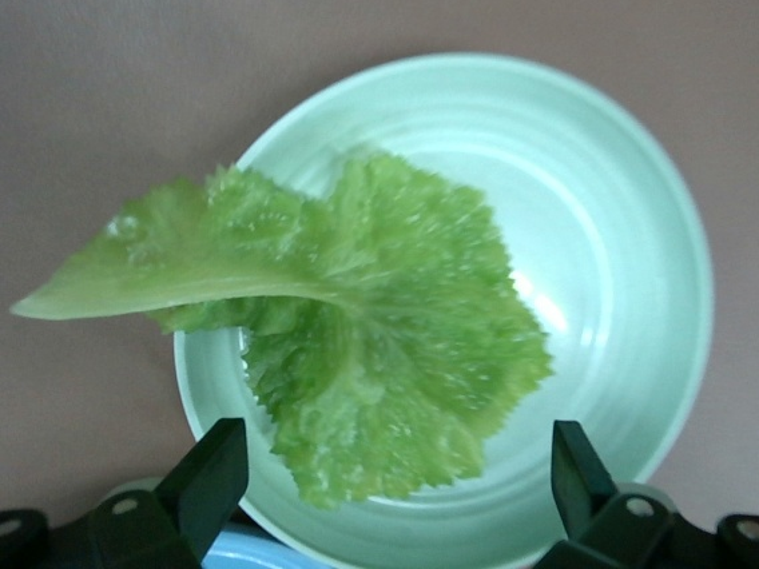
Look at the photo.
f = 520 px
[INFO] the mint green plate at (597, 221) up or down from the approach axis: up
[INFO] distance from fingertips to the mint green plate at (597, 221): 116 millimetres
